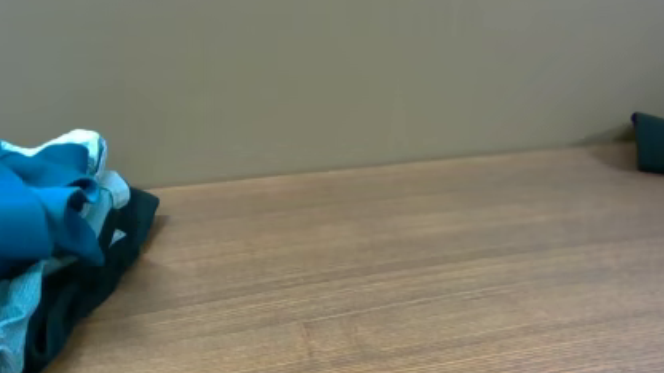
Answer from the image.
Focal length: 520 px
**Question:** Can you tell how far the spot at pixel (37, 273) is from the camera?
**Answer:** 33.3 cm

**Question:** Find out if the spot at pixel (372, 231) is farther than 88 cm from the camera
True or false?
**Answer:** false

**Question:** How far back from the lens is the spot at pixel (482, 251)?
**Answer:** 49.2 cm

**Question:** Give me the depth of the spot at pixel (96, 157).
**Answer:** 45.5 cm

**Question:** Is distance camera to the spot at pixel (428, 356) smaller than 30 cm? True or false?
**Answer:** false

